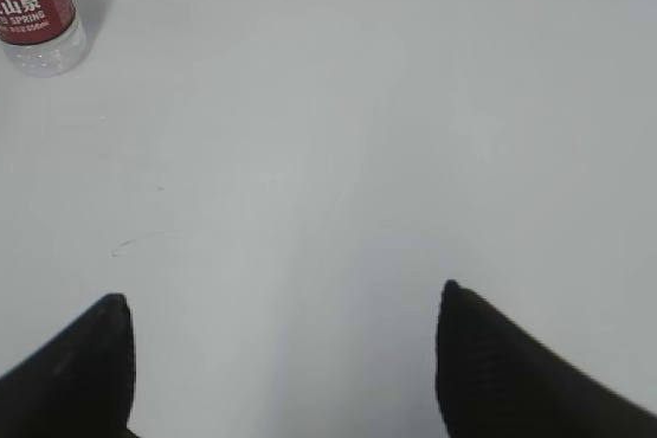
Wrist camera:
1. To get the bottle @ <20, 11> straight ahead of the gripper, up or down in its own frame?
Up.
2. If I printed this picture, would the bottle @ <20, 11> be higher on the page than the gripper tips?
Yes.
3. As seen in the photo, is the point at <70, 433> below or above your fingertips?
Below.
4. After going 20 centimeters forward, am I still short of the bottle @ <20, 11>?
Yes.
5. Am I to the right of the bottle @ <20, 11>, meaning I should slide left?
Yes.
